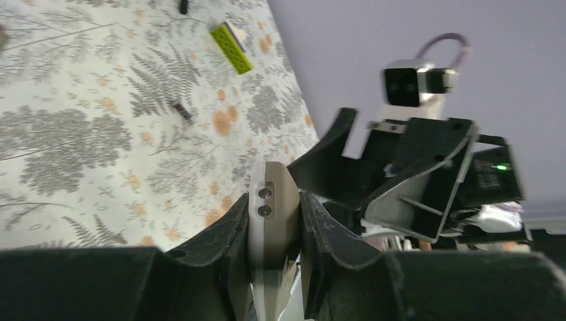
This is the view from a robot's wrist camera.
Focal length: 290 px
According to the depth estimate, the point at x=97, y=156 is 31.8 cm from the camera.
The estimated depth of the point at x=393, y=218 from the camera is 20.6 cm.
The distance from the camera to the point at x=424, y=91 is 27.3 cm.
